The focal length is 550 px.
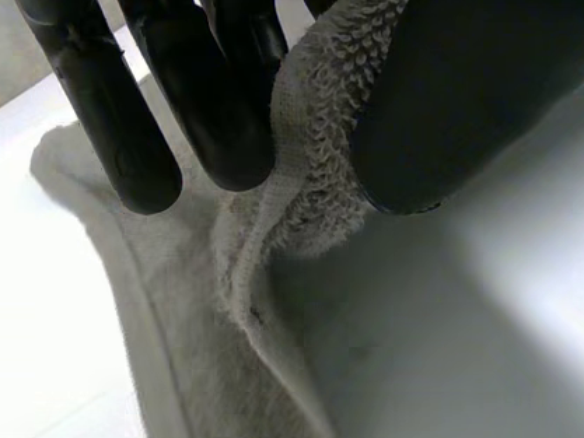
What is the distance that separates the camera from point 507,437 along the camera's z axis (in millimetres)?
173

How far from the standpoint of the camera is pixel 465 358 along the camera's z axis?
19.3 cm

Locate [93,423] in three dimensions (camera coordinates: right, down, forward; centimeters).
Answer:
(-8.7, 9.0, 24.7)

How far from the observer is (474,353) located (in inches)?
7.62

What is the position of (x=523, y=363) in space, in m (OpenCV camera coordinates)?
(0.078, 0.049, 0.185)

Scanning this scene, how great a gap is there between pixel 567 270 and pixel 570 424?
0.06m

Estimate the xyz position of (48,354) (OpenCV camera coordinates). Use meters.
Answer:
(-0.127, 0.071, 0.293)

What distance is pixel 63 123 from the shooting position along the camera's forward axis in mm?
536

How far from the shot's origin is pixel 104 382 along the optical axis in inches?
10.28

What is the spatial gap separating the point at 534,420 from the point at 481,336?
3.3 centimetres

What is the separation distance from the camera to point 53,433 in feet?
0.83

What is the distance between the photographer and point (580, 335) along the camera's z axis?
0.602 ft

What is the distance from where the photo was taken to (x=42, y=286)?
0.34 m

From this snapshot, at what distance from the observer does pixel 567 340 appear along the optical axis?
18.4cm
